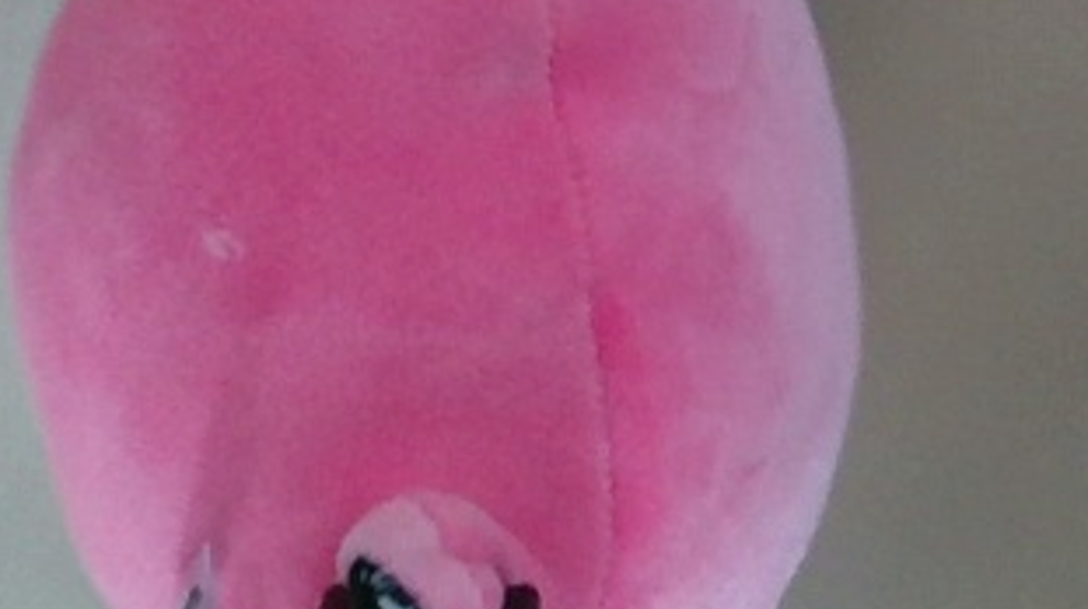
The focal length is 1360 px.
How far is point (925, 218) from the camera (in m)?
0.389
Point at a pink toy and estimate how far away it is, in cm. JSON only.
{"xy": [435, 218], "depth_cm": 16.2}
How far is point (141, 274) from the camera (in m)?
0.171
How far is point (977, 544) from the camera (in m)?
0.518
